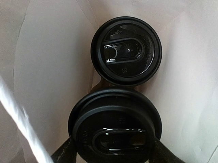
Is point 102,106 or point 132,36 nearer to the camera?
point 102,106

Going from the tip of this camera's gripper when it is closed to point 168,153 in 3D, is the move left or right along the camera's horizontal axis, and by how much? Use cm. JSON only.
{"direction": "right", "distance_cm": 3.5}

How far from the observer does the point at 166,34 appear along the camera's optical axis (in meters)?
0.213

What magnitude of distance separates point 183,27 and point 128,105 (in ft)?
0.722

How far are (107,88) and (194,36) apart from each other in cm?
21.1

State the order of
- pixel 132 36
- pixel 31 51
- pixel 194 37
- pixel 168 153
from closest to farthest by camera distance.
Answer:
pixel 168 153 < pixel 31 51 < pixel 132 36 < pixel 194 37

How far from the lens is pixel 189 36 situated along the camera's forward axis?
181 mm

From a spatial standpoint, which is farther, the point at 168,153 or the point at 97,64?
the point at 97,64

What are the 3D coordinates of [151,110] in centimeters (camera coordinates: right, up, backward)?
(3.3, -2.2, -8.9)

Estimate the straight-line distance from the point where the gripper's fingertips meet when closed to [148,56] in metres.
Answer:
0.112

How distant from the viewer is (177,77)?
0.198m

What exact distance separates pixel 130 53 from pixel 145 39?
0.028 meters

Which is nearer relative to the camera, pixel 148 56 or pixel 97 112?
pixel 97 112

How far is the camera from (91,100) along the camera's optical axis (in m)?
0.089

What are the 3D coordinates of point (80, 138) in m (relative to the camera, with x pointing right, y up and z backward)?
(-0.024, -0.042, -0.079)

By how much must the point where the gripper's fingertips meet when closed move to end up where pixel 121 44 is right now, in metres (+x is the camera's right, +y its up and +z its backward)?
(0.012, 0.104, -0.048)

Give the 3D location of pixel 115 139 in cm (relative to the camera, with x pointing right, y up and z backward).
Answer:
(0.4, -4.1, -7.8)

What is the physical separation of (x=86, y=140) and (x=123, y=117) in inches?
1.35

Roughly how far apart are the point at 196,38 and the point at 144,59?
140 mm

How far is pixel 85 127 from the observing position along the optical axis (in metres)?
0.078

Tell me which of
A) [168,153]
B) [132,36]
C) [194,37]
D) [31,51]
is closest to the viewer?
[168,153]

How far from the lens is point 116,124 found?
77 mm

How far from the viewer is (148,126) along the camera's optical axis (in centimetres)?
7.5

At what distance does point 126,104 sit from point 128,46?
3.49 inches

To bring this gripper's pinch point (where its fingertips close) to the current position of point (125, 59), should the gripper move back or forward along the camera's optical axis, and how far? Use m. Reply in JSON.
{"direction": "forward", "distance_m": 0.053}

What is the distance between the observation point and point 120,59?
0.480 ft

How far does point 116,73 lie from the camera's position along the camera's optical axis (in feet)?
0.492
